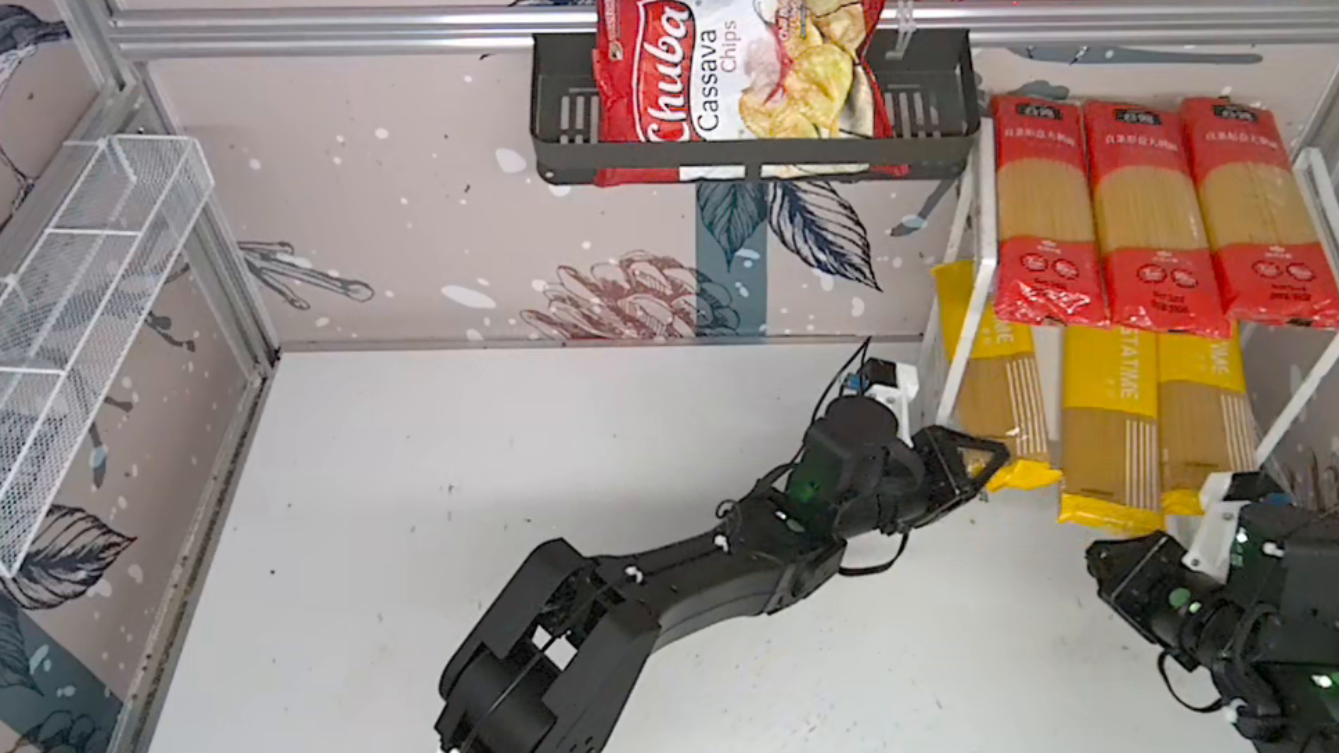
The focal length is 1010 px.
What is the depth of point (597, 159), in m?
0.931
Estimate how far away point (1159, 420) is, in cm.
91.8
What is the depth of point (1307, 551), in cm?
61.1
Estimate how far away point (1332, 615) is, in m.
0.620
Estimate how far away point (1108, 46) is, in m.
1.002
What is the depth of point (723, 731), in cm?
92.4
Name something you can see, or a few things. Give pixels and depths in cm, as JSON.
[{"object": "red cassava chips bag", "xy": [777, 60], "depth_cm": 88.8}]
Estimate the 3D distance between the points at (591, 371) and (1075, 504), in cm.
61.7
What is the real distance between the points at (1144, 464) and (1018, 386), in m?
0.127
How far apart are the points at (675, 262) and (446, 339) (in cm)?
31.0
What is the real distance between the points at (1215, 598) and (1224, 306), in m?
0.230
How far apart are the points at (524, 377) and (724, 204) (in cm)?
32.8
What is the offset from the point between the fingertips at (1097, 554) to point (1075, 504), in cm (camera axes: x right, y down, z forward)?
-1.2, -4.0, 1.6
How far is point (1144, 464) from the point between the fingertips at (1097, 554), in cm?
10.4
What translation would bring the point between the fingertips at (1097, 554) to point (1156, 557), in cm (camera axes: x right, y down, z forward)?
-0.1, -1.2, -10.9
